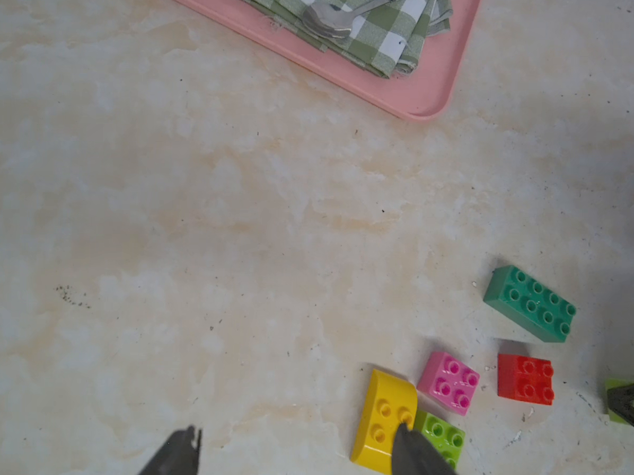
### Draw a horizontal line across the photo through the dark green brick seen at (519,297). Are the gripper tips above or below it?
In the photo, the gripper tips are below the dark green brick seen at (519,297).

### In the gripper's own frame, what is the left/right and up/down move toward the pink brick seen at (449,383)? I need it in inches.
To line the gripper up with the pink brick seen at (449,383) in its own frame, it should move 4.6 inches right and 4.5 inches down.

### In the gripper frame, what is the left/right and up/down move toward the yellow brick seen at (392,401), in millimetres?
The gripper should go 74 millimetres right and 119 millimetres down.

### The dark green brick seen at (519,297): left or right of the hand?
That's right.

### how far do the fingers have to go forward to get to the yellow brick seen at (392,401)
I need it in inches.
4.5 inches.

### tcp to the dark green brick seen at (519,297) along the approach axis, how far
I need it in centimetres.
16.5 centimetres or so.

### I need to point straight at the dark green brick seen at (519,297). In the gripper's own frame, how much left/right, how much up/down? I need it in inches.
Move 7.1 inches right and 2.9 inches down.

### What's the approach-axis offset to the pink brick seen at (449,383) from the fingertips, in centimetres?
12.3 centimetres from the fingertips.

